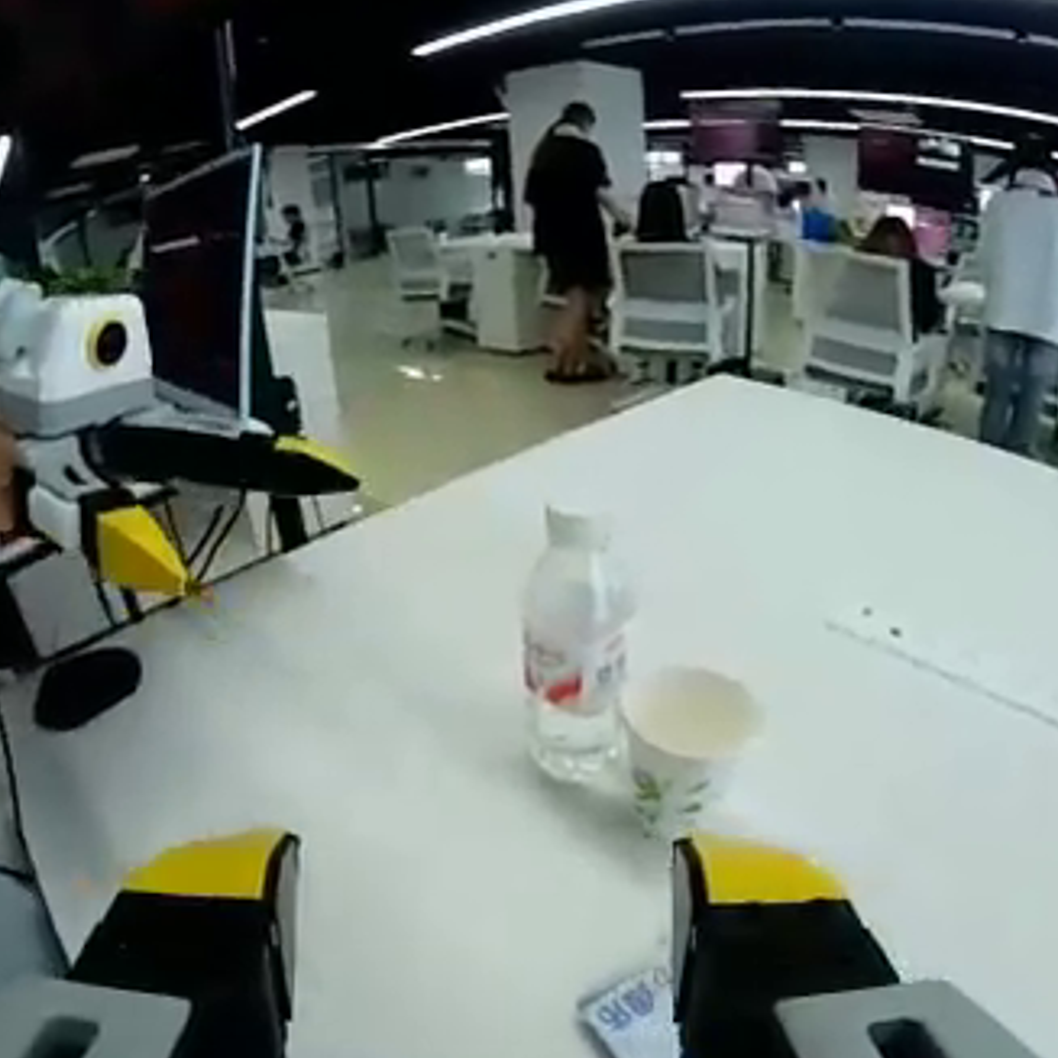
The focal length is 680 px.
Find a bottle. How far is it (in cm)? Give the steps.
Location: (580, 593)
Opposite edges: (525, 640), (624, 652)
Size in the image = sqrt((624 - 525)**2 + (652 - 640)**2) = 100 px
Actual size ~ 5.3 cm
Depth = focal length * actual size / size in the image = 680 * 5.3 / 100 = 36.0 cm
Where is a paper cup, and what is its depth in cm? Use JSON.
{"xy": [694, 716], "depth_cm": 33.2}
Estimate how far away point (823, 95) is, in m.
4.21
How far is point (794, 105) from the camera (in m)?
4.42
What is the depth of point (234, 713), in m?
0.47
